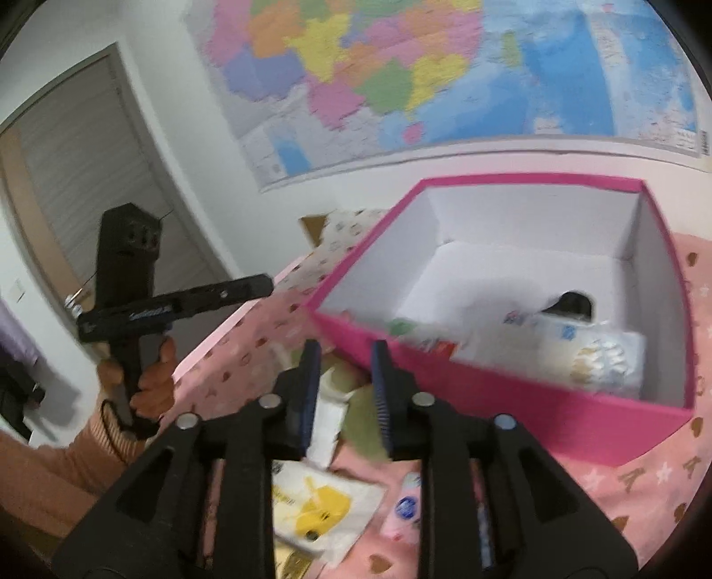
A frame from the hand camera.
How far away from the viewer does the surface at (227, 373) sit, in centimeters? 36.8cm.
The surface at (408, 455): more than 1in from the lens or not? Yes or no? Yes.
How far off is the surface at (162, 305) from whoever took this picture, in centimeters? 15.3cm.
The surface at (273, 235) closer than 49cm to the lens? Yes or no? No.
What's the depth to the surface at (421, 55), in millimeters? 244mm.
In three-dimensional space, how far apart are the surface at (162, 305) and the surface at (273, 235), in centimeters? 74.2cm.
